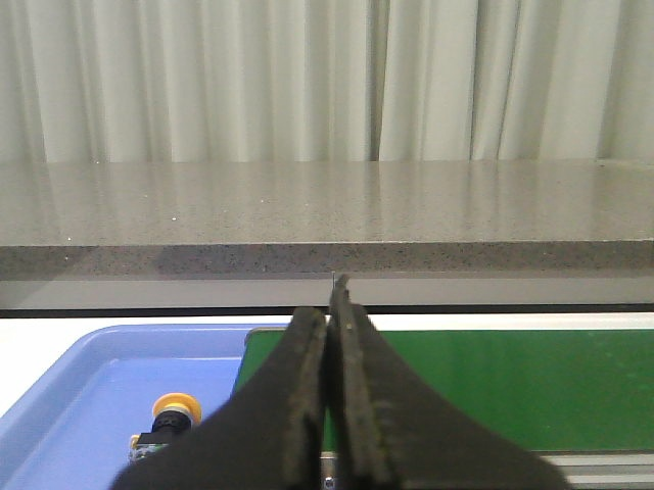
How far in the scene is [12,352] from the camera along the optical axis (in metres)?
0.545

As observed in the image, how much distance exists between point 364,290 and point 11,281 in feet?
1.422

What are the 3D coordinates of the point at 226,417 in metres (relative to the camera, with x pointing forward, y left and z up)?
(0.072, 0.014, -0.028)

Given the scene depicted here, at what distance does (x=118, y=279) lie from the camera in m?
0.617

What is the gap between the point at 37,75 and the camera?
1.135 m

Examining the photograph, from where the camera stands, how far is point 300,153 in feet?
4.024

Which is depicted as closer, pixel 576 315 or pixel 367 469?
pixel 367 469

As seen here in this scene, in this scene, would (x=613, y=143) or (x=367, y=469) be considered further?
(x=613, y=143)

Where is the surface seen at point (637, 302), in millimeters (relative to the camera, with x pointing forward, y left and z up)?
(629, -385, -100)

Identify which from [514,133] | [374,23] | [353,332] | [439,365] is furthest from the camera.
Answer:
[514,133]

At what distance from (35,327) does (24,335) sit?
0.067ft

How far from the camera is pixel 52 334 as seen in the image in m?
0.586

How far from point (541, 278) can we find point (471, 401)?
0.320 metres

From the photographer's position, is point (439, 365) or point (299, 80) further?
point (299, 80)

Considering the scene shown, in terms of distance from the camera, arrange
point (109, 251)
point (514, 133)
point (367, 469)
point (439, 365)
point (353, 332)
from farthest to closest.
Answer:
point (514, 133)
point (109, 251)
point (439, 365)
point (353, 332)
point (367, 469)

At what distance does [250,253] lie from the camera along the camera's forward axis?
607 millimetres

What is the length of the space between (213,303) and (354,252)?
0.626 ft

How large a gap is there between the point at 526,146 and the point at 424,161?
249mm

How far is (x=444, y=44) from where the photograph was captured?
1.139m

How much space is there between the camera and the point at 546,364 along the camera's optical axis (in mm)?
390

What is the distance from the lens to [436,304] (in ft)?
2.085

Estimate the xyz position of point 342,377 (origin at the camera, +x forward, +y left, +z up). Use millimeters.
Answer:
(89, -3, -27)

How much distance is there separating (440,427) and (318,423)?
27 millimetres
